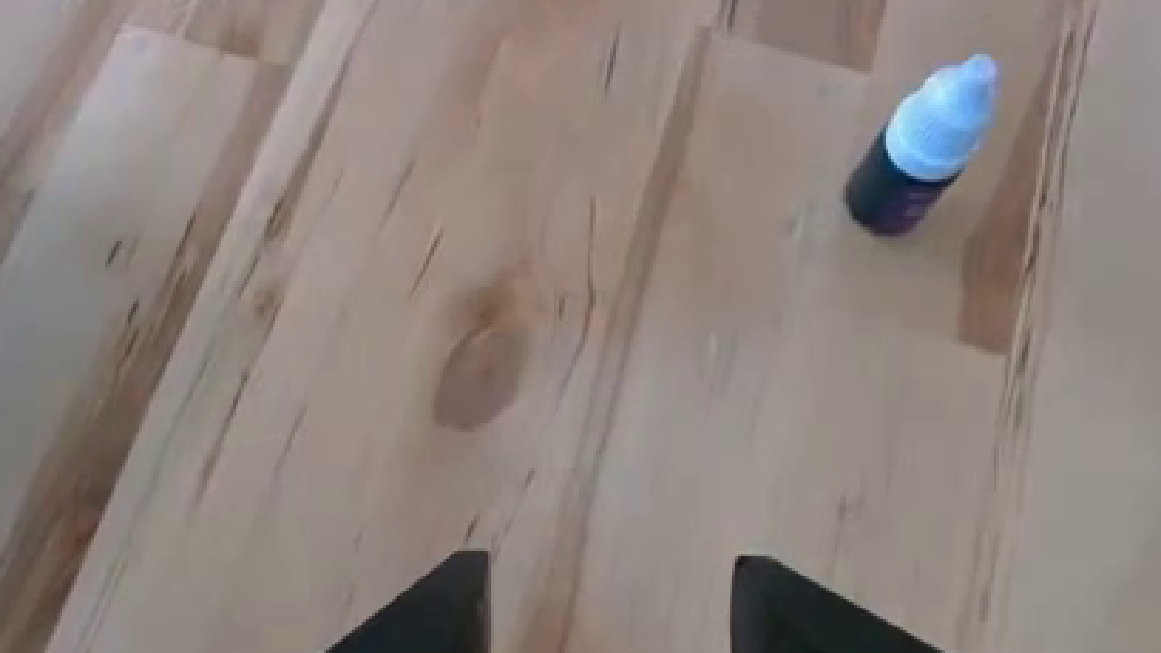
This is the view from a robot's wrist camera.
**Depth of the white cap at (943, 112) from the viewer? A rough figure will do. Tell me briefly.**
Maybe 18 cm.

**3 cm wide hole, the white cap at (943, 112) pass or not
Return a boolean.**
True

